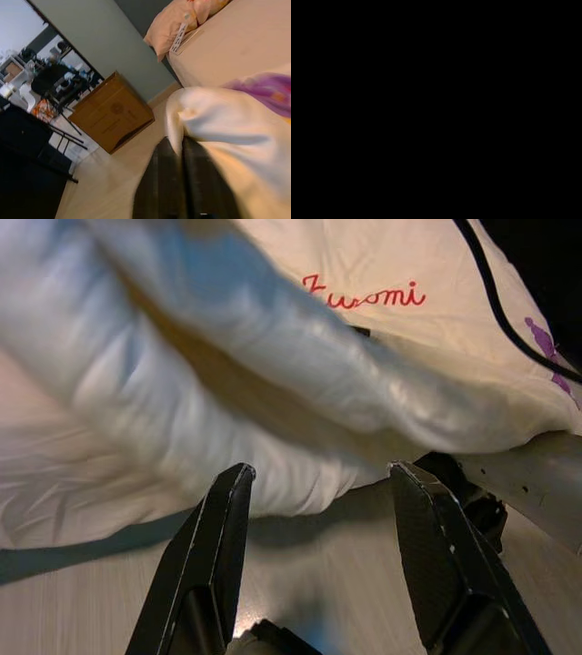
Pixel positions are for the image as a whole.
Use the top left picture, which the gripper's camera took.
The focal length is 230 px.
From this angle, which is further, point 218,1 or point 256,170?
point 218,1

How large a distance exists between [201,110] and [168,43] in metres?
1.067

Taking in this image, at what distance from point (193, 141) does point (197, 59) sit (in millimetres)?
753

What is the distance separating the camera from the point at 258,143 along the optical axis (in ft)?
0.300

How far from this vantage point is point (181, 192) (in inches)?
2.83

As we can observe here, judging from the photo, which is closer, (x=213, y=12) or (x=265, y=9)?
(x=265, y=9)

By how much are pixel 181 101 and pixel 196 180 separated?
0.045 m

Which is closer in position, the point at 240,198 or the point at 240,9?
the point at 240,198

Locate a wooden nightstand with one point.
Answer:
[112, 117]

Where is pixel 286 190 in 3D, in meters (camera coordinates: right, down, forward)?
(0.053, 0.030, 0.082)

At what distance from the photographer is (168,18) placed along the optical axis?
3.771ft

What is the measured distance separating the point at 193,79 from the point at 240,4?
418 millimetres

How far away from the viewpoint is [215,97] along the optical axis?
10.6cm

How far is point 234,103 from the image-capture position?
10.4cm

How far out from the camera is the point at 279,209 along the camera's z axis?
0.258 ft

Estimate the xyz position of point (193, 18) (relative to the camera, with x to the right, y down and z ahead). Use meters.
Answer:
(0.227, -0.429, 1.091)

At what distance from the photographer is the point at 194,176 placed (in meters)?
0.076

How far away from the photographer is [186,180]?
0.081 meters
